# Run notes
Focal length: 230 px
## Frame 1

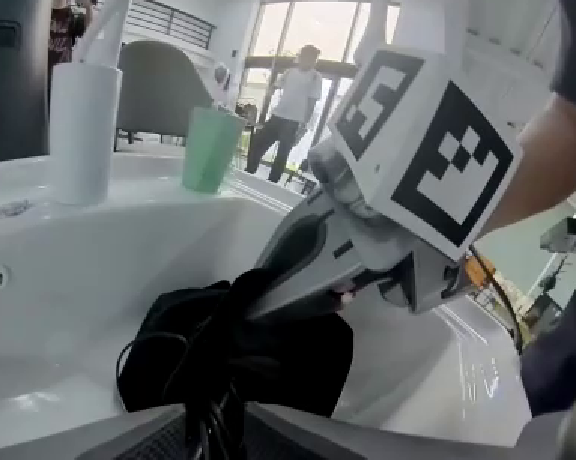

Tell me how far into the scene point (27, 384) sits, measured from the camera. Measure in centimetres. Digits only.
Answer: 8.0
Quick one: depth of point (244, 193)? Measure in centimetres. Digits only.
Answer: 32.2
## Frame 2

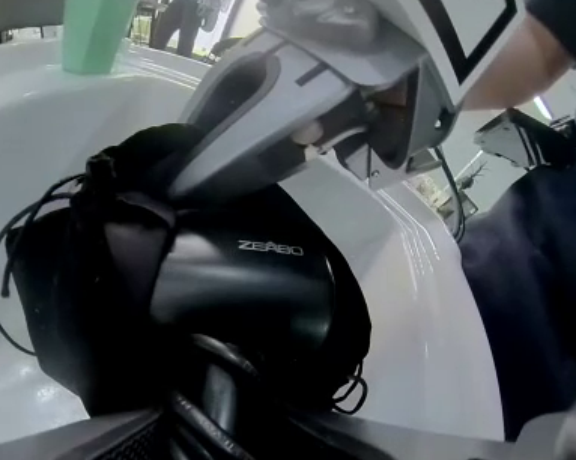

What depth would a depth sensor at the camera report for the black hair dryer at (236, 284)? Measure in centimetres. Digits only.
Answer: 10.0
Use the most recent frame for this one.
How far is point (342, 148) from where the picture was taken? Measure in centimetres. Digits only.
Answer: 14.3
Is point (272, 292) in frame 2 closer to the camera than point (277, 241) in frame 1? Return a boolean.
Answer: true
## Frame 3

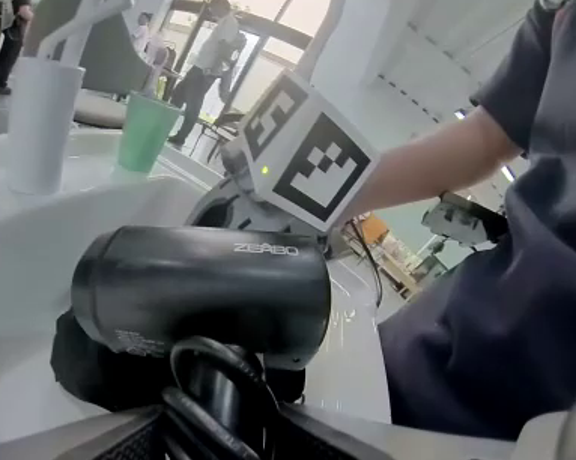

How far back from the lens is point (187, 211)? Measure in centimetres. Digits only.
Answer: 33.7
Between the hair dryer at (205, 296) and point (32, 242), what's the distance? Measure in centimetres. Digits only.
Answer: 18.2
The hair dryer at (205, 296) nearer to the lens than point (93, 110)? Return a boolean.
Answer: true
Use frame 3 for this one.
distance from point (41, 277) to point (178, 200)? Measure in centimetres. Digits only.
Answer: 22.3
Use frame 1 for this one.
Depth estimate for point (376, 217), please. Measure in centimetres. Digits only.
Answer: 12.2
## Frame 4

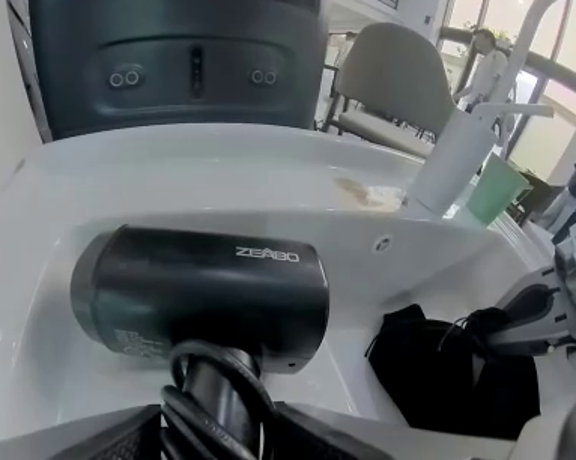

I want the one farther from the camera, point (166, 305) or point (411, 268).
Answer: point (411, 268)
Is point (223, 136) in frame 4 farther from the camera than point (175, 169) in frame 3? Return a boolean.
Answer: false
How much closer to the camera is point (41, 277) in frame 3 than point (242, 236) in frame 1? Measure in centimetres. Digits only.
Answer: 17.8
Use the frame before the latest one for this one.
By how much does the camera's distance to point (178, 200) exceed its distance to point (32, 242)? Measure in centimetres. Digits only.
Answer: 21.1
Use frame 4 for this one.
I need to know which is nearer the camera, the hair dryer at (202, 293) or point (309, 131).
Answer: hair dryer at (202, 293)
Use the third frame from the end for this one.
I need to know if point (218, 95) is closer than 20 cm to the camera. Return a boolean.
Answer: true
